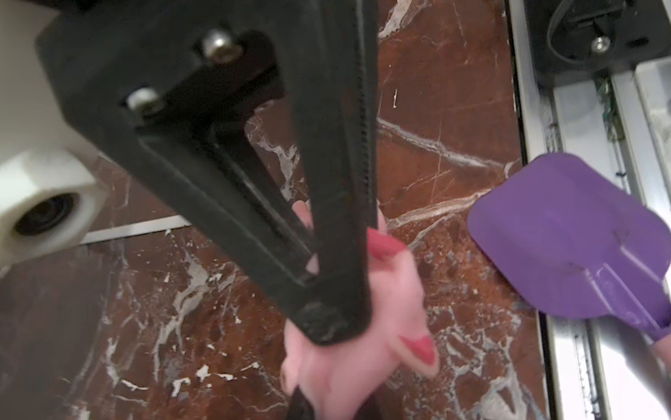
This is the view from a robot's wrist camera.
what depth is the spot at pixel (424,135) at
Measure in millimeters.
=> Roughly 271 millimetres.
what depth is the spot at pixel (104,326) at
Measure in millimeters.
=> Roughly 353 millimetres.
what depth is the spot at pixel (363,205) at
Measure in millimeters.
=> Roughly 78 millimetres.
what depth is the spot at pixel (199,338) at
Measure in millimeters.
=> Roughly 295 millimetres.
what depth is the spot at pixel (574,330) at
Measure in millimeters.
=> Roughly 186 millimetres.
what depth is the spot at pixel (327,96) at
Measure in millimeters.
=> Roughly 67 millimetres.
